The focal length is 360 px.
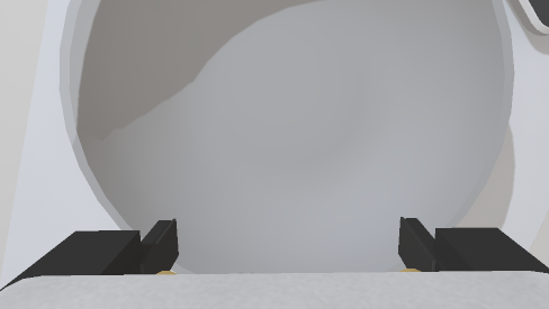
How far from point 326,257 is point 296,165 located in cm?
3.7

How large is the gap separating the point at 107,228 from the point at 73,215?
1.5 cm

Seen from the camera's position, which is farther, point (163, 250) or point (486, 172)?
point (486, 172)

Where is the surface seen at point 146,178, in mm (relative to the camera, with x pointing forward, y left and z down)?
(134, 46, 8)

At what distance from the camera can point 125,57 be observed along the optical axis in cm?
12.6

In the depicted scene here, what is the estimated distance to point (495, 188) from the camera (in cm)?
15.0

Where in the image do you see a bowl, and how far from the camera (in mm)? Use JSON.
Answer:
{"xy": [286, 96], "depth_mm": 140}

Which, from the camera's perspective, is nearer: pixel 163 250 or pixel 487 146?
pixel 163 250

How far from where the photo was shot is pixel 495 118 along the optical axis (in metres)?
0.112

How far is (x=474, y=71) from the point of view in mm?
116

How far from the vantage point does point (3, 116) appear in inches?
5.96

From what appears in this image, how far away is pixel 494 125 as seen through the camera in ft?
0.368

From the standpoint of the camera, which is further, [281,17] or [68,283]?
[281,17]

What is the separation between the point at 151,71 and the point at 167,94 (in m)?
0.010

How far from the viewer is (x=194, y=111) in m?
0.143

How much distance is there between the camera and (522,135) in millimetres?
144

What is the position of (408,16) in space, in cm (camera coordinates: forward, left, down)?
(12.4, -4.8, -4.9)

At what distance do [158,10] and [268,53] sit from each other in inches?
1.60
